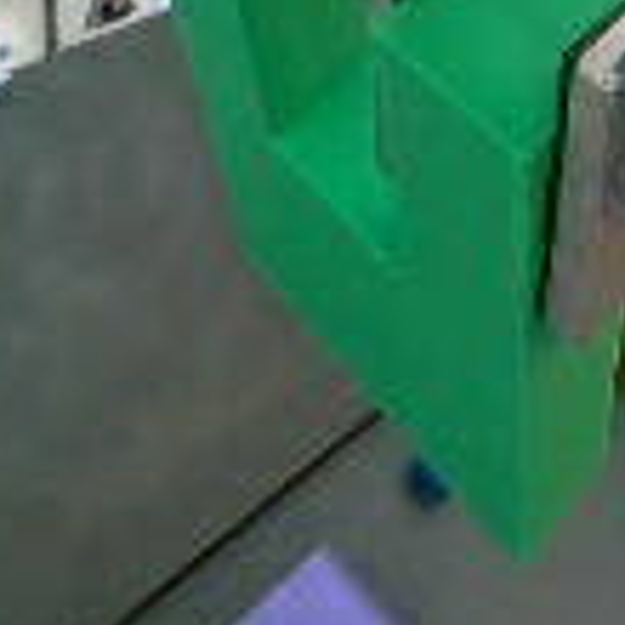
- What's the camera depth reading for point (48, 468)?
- 44.9 cm.
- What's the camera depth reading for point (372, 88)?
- 19.4 cm.
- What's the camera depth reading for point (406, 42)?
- 13.2 cm.
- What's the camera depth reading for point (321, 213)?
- 18.7 cm.
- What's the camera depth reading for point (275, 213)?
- 20.9 cm.
